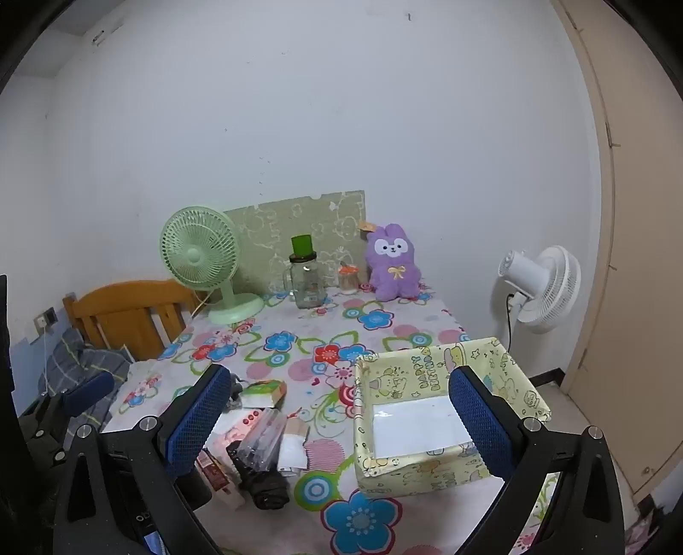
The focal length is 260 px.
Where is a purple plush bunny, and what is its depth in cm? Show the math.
Position in the image: (389, 255)
Opposite edges: (370, 266), (413, 258)
Apparent size = √((413 - 370)² + (266 - 258)²) = 44 px
True size ≈ 12.0 cm
Distance from the camera = focal length × true size / apparent size = 260 × 12.0 / 44 = 70.9 cm
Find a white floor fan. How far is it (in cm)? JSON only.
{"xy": [546, 284], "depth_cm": 60.7}
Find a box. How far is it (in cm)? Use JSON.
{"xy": [409, 374], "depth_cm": 32.2}
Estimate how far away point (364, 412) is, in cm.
24.4
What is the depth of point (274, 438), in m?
0.284
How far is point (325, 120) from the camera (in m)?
0.634
